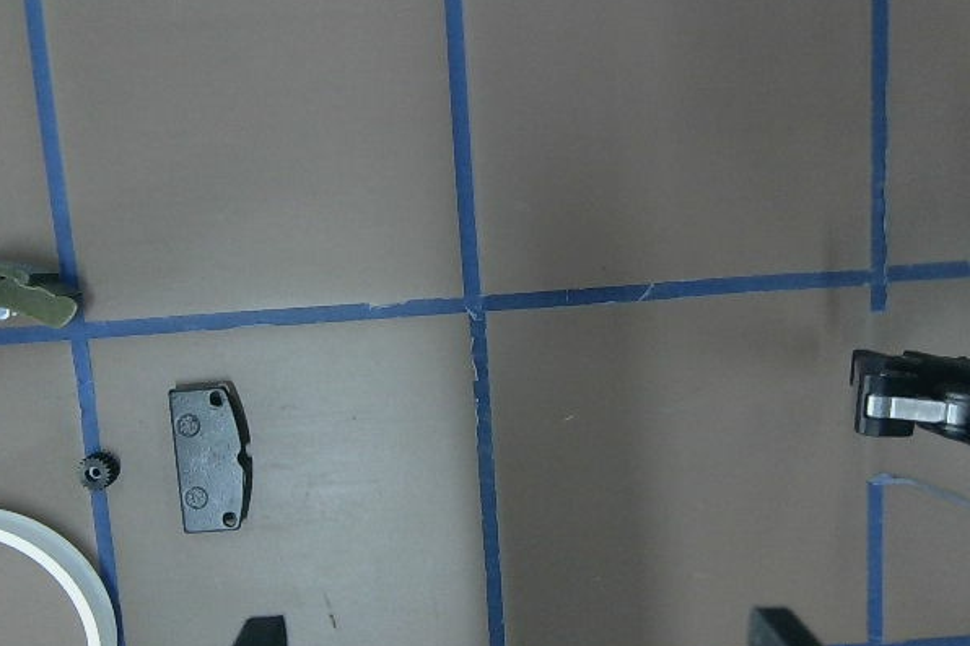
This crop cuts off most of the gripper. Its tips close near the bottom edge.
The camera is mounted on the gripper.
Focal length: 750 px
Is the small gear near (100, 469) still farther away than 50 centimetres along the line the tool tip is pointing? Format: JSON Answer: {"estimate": false}
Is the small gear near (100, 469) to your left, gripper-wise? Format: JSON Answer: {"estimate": true}
